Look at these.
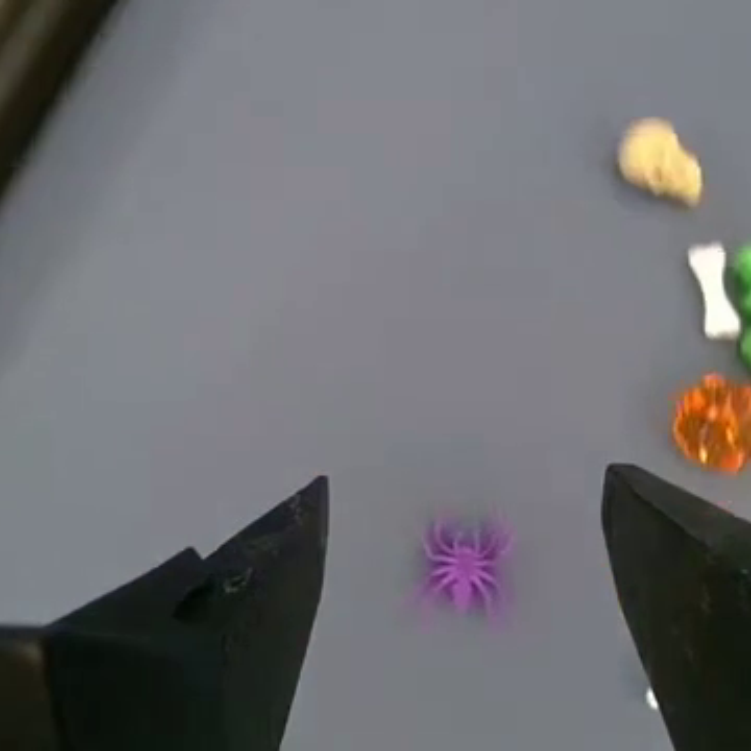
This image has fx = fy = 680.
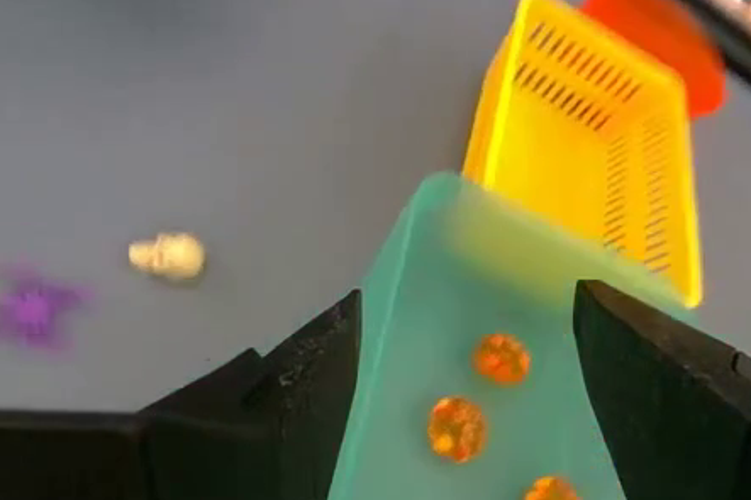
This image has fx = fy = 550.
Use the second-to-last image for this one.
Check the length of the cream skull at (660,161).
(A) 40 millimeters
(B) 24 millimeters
(B)
